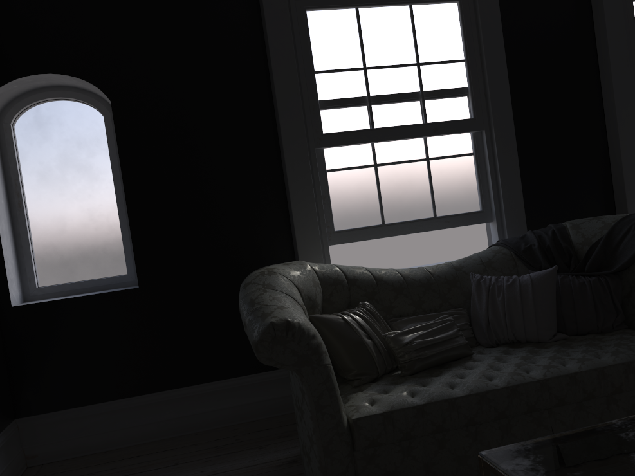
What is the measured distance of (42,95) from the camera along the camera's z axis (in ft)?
13.6

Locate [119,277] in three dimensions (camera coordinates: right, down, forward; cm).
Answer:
(-148, 30, 425)

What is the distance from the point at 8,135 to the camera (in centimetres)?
411

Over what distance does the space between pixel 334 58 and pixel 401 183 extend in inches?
41.2

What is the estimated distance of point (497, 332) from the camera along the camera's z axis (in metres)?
3.47

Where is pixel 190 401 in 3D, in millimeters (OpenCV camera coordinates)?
(-907, 1167, 4035)

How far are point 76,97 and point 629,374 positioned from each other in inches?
158

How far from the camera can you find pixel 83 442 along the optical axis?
386 centimetres

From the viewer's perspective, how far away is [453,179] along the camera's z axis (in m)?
4.49

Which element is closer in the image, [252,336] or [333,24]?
[252,336]

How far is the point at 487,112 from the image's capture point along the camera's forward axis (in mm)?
4489

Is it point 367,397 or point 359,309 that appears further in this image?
point 359,309

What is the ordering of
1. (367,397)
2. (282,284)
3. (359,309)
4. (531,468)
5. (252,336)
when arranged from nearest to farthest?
1. (531,468)
2. (252,336)
3. (367,397)
4. (282,284)
5. (359,309)

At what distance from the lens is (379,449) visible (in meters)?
2.65

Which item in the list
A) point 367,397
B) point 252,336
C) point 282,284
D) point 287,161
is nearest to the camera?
point 252,336

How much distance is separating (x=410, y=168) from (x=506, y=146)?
772 millimetres

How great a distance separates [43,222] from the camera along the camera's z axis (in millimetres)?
4186

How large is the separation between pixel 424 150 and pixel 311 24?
1.26m

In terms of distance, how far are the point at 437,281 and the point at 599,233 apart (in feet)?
3.59

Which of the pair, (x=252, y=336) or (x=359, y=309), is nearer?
(x=252, y=336)

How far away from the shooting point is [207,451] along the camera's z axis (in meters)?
3.61

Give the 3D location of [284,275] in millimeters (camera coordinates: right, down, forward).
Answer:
(-185, 213, 3226)

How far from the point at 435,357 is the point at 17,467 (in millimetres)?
2728
